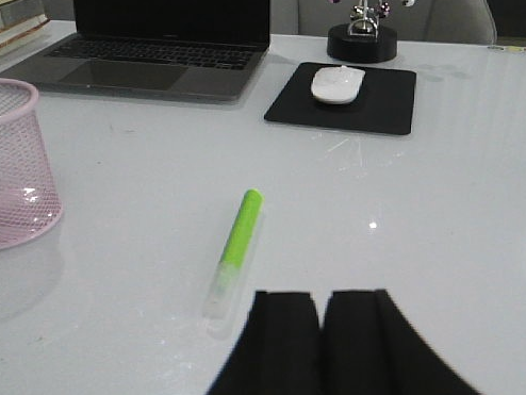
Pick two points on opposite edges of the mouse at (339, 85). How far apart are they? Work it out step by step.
Physical size: about 5.7 cm
Endpoints: (313, 79), (358, 90)
Size in pixels = sqrt((358 - 313)^2 + (90 - 79)^2) = 46 px
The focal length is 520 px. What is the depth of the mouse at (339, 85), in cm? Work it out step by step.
Distance from the camera = focal length * physical size / size in pixels = 520 * 5.7 / 46 = 64.4 cm
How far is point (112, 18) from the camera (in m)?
0.80
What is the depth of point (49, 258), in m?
0.38
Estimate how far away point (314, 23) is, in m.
1.02
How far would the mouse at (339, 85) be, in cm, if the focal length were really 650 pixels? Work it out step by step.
Distance from the camera = focal length * physical size / size in pixels = 650 * 5.7 / 46 = 80.5 cm
